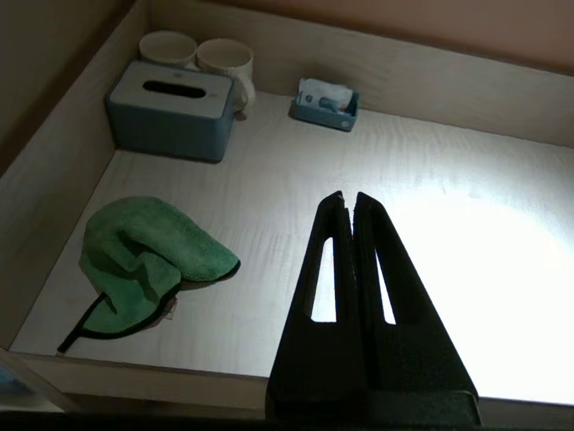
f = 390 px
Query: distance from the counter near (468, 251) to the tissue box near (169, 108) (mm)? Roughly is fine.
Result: Best guess: 486 millimeters.
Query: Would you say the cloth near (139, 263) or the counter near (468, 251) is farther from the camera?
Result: The counter is deeper.
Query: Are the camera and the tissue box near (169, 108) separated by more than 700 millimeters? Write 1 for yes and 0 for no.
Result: 0
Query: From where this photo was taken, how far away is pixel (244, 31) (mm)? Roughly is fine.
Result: The camera is 661 millimeters from pixel (244, 31).
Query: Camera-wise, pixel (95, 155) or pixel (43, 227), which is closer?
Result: The closer one is pixel (43, 227).
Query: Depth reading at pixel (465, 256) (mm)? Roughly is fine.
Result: 572 millimeters from the camera.
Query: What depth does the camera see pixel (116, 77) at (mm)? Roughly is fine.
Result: Roughly 574 millimeters.
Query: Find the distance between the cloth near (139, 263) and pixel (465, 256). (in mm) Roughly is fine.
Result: approx 455 millimeters
